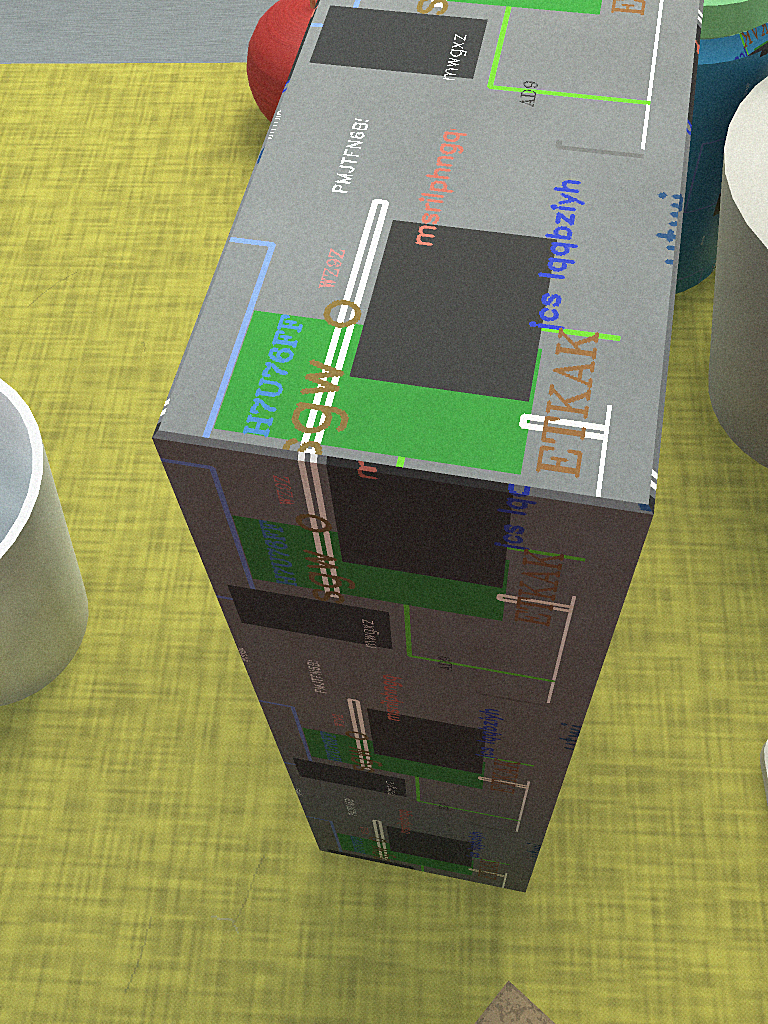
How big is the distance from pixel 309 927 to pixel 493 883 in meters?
0.056

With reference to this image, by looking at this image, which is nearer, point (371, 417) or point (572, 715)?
point (371, 417)

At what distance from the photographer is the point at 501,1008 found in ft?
0.750

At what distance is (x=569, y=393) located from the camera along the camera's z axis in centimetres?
13.8

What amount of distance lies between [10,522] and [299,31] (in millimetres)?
232

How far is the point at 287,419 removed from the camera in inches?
5.43

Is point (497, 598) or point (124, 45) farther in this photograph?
point (124, 45)

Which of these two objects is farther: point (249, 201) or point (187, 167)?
point (187, 167)

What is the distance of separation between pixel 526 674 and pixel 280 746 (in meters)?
0.085

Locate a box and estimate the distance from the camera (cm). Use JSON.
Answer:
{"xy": [440, 405], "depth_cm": 13.8}

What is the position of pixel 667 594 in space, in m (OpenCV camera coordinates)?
(0.097, 0.028, 0.371)

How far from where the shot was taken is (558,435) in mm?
135

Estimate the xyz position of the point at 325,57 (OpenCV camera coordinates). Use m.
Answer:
(-0.009, -0.073, 0.173)

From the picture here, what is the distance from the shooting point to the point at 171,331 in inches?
17.31

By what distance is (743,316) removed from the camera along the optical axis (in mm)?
341

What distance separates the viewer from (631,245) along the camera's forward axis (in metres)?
0.150

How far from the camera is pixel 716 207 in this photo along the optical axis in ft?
1.297

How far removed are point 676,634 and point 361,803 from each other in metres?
0.141
